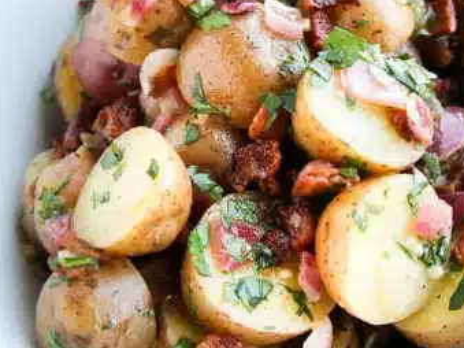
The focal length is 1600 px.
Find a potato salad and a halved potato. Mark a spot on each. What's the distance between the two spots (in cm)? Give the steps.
Potato salad: at (296, 144), depth ≈ 51.4 cm
Halved potato: at (245, 289), depth ≈ 49.8 cm
Offset across the image ≈ 4.7 cm
Depth offset = 51.4 − 49.8 = 1.6 cm
Straight-line distance = √(offset across the image² + depth offset²) = √(4.7² + 1.6²) = 5.0 cm
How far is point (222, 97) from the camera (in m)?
0.520
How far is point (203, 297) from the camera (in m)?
0.499
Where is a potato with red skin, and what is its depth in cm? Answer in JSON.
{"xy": [238, 66], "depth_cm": 51.5}
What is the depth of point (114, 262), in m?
0.512
